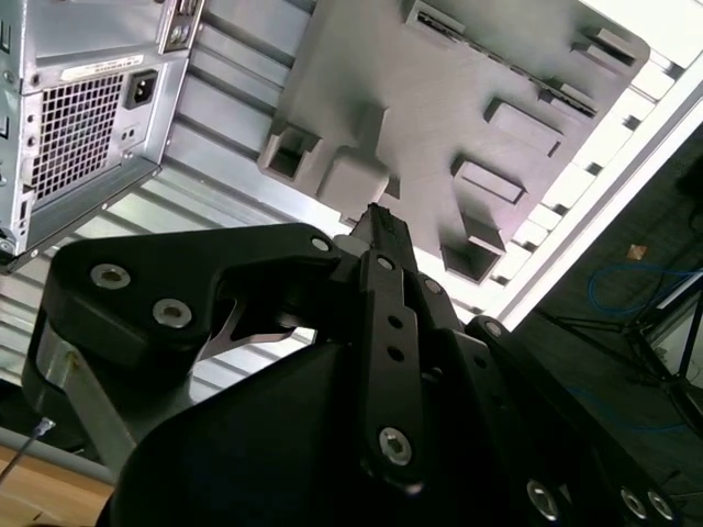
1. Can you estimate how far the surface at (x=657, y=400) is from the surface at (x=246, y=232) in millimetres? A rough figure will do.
1854 millimetres
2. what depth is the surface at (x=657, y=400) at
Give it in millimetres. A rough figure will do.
1512 millimetres
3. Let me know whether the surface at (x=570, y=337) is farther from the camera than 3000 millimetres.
No
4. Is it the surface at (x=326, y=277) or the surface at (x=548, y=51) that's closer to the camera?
The surface at (x=326, y=277)
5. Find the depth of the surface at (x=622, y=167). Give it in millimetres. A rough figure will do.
333 millimetres
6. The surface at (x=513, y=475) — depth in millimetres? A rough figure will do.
68 millimetres
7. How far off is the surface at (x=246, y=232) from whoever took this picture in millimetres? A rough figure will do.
110 millimetres
